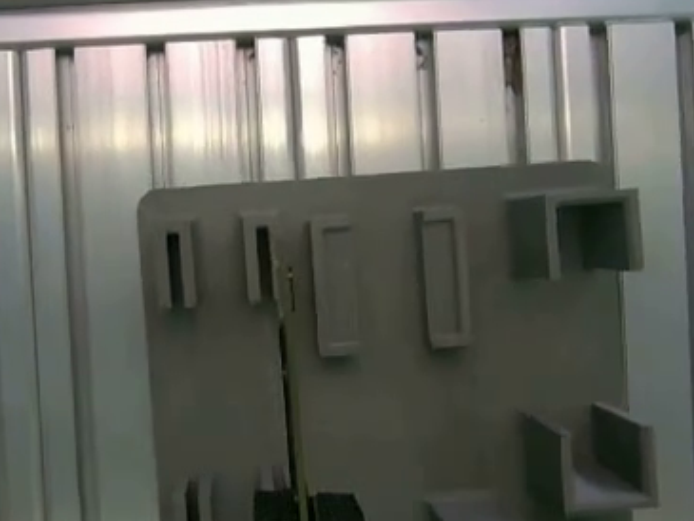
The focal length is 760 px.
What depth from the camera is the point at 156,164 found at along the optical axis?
32.4cm

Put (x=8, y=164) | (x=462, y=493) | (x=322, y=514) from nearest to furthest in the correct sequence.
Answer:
(x=322, y=514) < (x=8, y=164) < (x=462, y=493)

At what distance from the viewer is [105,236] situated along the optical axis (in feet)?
1.049

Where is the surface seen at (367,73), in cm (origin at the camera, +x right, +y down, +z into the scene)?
(0.9, -8.3, 33.5)

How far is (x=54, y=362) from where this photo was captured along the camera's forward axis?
31.8 centimetres

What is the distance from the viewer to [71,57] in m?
0.320

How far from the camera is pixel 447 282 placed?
0.326 metres

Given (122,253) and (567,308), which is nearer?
(122,253)

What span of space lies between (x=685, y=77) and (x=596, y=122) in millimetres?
49

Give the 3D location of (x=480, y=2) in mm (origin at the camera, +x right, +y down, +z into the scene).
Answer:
(59, -115, 341)

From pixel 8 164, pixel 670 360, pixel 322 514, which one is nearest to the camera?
pixel 322 514

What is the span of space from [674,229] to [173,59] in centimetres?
23.6

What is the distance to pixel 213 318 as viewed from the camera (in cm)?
32.0

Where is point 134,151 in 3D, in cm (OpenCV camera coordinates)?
(-9.3, -4.8, 32.1)

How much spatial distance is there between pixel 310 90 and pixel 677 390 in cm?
21.3

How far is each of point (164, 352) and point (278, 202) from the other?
0.265 feet

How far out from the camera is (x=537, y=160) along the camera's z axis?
1.136 feet

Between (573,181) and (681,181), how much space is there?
5.5 cm

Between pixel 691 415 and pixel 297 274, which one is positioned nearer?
pixel 297 274

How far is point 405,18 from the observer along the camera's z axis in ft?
1.102

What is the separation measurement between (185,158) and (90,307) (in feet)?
0.253

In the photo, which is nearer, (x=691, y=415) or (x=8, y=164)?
(x=8, y=164)

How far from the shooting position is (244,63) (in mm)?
329
